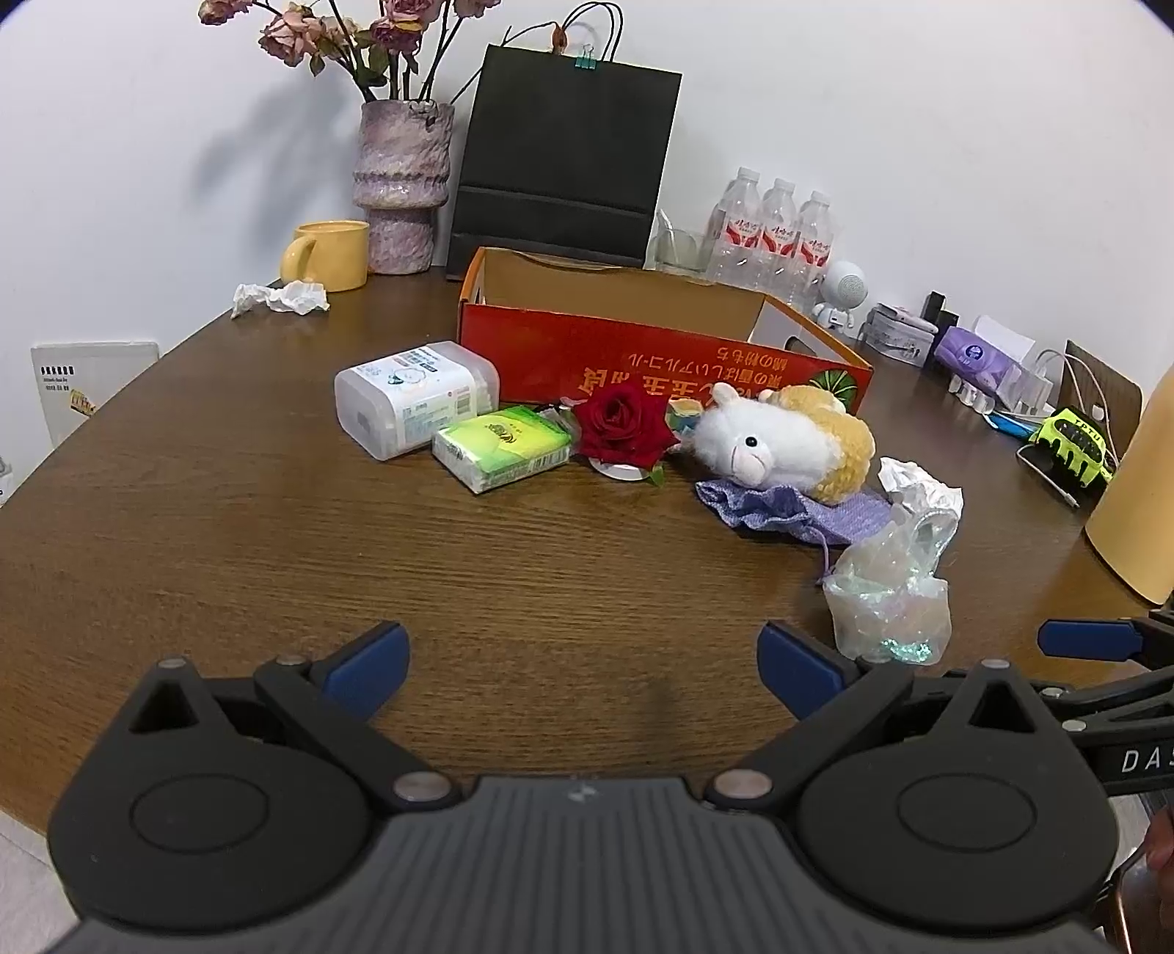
[INFO] the green tissue pack len: 3in.
[INFO] the green tissue pack range from camera: 12in.
[INFO] front-most of the orange cardboard box, the yellow mug: The orange cardboard box.
